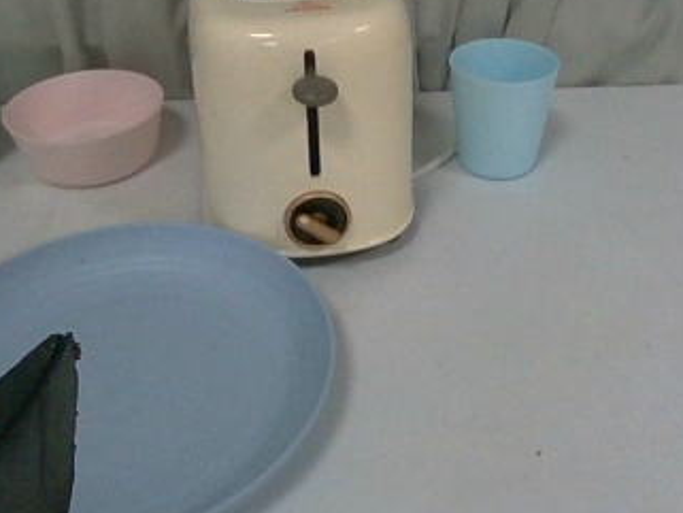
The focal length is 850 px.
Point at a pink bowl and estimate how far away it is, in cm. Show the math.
Pixel: (98, 116)
Edges: (7, 128), (158, 128)
Size in the image = 158 - 7 = 151 px
Real size ~ 11.1 cm
Distance from the camera = focal length * real size / size in the image = 850 * 11.1 / 151 = 62.5 cm
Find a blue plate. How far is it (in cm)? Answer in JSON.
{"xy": [203, 331], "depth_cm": 47.9}
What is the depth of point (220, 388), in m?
0.441
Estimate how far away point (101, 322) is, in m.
0.487
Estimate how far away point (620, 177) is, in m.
0.620
